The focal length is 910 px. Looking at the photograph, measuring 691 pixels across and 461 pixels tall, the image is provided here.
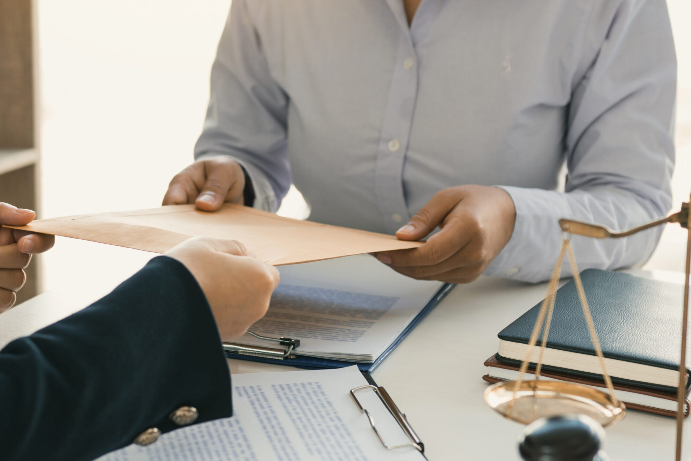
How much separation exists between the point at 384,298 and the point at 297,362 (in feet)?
0.84

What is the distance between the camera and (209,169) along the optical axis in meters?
1.43

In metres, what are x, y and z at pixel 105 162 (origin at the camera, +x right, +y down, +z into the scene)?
(-1.17, -0.33, 4.41)

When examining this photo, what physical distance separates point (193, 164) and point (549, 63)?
1.93 feet

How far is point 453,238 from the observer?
1.13 meters

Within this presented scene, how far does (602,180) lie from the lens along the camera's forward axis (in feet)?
4.74

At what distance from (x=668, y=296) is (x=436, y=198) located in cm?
31

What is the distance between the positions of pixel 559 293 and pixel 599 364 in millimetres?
201

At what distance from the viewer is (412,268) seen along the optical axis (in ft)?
3.90

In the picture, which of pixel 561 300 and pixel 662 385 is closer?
pixel 662 385

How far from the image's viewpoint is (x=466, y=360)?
104 cm

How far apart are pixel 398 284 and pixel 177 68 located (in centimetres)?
346

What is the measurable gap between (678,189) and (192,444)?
3546 millimetres

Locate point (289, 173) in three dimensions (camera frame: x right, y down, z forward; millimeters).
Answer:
(-114, -116, 1843)

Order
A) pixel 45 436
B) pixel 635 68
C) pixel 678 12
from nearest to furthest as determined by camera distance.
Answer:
pixel 45 436 → pixel 635 68 → pixel 678 12

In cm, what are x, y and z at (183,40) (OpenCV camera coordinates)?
(-79, -92, 443)

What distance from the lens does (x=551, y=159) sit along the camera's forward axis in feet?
5.21

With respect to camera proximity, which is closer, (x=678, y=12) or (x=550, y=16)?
(x=550, y=16)

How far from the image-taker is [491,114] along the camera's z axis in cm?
152

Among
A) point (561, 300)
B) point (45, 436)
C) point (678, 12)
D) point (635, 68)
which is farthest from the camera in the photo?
point (678, 12)

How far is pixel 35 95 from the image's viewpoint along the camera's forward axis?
236cm

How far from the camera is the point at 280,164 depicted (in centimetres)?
181

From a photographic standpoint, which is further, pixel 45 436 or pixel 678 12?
pixel 678 12
